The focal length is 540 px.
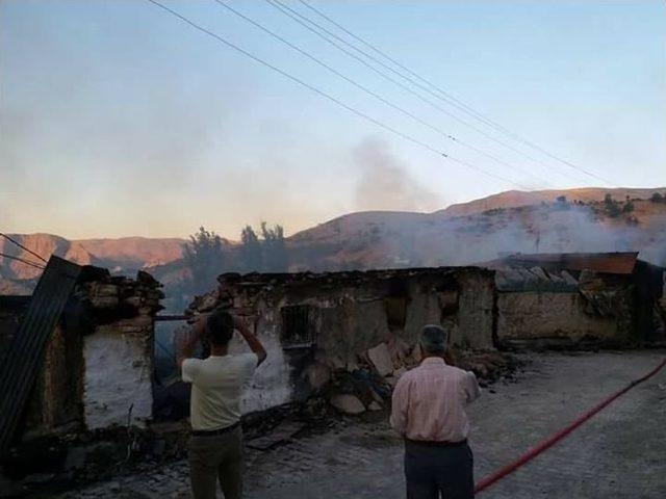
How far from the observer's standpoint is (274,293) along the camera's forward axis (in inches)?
387

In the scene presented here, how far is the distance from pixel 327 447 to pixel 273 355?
2048 mm

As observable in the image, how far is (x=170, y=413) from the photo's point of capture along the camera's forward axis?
8.53m

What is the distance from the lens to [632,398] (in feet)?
38.5

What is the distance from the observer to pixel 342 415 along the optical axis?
10.2 meters

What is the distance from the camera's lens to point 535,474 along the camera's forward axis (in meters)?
7.26

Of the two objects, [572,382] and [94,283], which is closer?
[94,283]

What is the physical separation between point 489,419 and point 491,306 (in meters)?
7.51

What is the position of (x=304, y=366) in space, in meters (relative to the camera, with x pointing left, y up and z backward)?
(0.56, -2.28, -10.46)

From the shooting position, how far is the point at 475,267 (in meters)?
15.8

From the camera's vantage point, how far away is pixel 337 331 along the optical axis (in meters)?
11.3

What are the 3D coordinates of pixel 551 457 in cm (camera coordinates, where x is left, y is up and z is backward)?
(-323, -309, -795)

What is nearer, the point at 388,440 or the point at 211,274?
the point at 388,440

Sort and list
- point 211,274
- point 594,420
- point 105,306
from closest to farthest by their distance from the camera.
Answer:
point 105,306 → point 594,420 → point 211,274

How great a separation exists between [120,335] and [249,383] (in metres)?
2.51

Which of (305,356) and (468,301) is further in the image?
(468,301)

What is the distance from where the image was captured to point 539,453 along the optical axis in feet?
26.5

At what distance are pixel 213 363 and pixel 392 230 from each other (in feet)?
175

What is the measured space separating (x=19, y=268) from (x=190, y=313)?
52592 mm

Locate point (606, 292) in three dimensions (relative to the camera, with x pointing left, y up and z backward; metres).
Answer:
(-10.04, -1.59, -19.72)

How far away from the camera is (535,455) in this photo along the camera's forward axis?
792cm

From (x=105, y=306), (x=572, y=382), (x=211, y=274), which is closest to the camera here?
(x=105, y=306)

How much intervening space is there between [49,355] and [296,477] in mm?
3718
